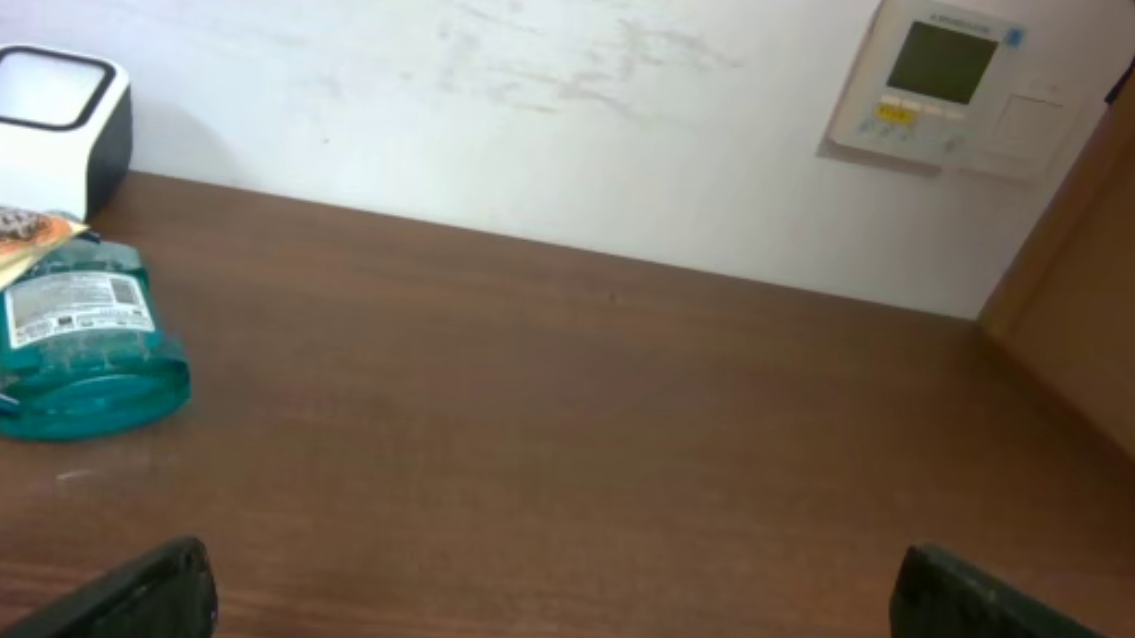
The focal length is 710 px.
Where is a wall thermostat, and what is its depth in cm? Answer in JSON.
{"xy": [933, 77], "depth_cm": 60.3}
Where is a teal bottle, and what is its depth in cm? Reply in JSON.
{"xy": [86, 336], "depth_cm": 32.4}
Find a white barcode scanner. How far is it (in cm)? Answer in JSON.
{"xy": [27, 127], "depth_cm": 43.9}
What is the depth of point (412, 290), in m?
0.509
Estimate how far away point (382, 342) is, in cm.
44.1
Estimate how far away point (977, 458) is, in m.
0.491
